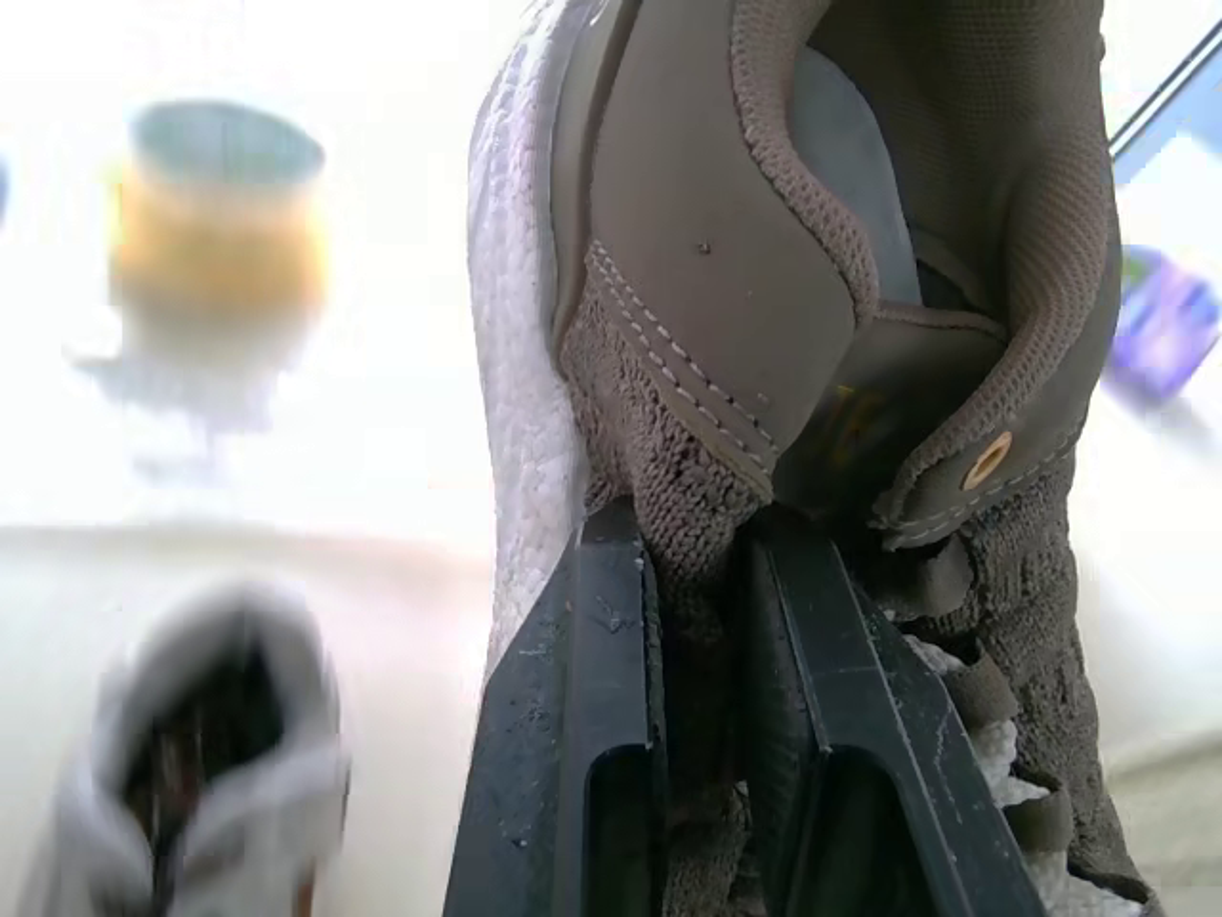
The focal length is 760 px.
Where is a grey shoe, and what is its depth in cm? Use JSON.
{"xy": [795, 247], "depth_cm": 7.3}
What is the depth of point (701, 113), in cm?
8.0
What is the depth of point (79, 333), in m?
0.30
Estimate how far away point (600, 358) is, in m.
0.09
